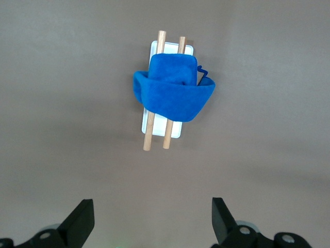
Q1. gripper to the blue towel near [173, 91] move?? left right up down fwd back
(a) left by 2.4 centimeters, up by 11.1 centimeters, forward by 24.3 centimeters
(b) right by 2.4 centimeters, up by 11.1 centimeters, forward by 24.3 centimeters
(c) right by 2.4 centimeters, down by 11.1 centimeters, forward by 24.3 centimeters
(d) left by 2.4 centimeters, down by 11.1 centimeters, forward by 24.3 centimeters
A1. (b) right by 2.4 centimeters, up by 11.1 centimeters, forward by 24.3 centimeters

